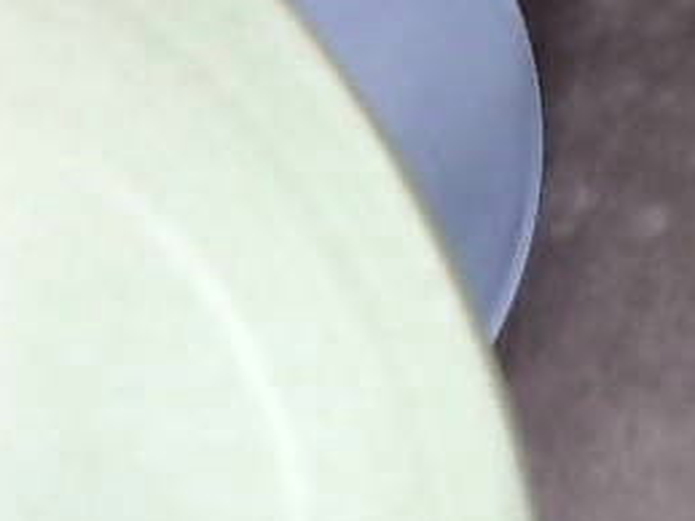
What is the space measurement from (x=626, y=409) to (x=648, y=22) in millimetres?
109

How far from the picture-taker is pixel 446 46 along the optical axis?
1.234ft

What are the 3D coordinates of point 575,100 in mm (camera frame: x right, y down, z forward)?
(66, -47, 354)

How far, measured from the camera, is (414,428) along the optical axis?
142 mm

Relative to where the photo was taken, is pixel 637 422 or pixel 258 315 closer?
pixel 258 315

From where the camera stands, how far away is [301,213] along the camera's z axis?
0.476 ft

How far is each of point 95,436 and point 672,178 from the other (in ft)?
0.693

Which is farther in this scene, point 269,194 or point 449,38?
point 449,38

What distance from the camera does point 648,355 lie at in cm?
33.1

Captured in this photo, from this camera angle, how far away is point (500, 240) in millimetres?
348

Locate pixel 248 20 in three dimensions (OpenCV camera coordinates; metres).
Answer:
(-0.010, -0.026, 0.142)

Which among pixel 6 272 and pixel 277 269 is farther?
pixel 6 272

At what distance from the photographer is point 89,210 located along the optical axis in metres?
0.161

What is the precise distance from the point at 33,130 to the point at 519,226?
0.640 feet

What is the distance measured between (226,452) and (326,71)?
0.167ft

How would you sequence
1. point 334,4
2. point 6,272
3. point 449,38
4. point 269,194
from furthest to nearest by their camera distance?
point 334,4, point 449,38, point 6,272, point 269,194

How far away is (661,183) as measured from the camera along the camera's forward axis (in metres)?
0.335

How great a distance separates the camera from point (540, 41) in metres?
0.362

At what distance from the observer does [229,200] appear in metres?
0.150

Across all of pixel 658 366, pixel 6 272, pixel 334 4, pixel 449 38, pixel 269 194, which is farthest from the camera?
pixel 334 4

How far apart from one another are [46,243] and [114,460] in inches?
1.16

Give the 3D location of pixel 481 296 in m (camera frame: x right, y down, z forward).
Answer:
(0.038, 0.010, 0.348)
